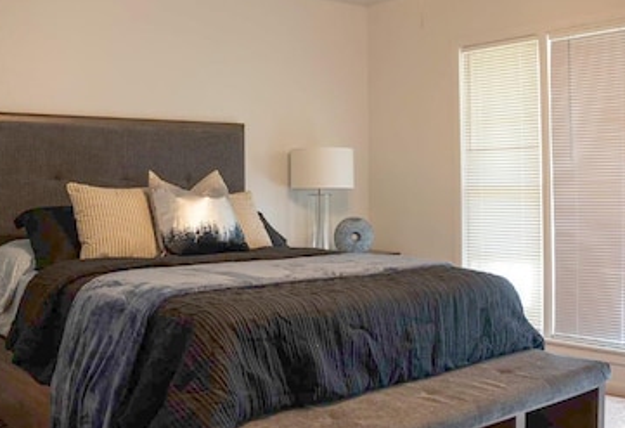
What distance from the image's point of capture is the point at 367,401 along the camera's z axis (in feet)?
7.93

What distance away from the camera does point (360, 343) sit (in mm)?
2527

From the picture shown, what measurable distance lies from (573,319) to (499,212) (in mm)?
812

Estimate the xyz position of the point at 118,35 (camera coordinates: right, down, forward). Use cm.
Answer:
(-112, -103, 437)

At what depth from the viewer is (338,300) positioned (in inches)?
102

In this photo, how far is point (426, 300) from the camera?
281cm

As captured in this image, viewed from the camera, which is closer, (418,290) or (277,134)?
(418,290)

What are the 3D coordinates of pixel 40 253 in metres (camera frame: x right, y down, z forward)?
(-1.25, 0.18, 3.54)

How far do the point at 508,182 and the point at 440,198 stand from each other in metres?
0.53

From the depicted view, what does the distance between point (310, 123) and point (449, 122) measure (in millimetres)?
959

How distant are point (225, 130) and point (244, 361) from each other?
106 inches

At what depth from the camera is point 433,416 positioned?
7.51ft

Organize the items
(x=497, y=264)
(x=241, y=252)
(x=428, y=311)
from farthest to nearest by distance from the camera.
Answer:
(x=497, y=264), (x=241, y=252), (x=428, y=311)

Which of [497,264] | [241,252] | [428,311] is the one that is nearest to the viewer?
[428,311]

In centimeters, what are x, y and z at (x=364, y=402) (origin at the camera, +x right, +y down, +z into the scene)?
(16, 59, 240)

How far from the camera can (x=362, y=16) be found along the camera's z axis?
5.54 m

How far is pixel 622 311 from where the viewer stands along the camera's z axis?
414 cm

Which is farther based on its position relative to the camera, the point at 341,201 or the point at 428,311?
the point at 341,201

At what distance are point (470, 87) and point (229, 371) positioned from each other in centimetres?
328

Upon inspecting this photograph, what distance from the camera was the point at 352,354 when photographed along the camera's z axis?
2501 millimetres

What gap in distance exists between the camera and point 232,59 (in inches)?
191

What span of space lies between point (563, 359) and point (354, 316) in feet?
3.10

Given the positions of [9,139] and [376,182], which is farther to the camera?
[376,182]
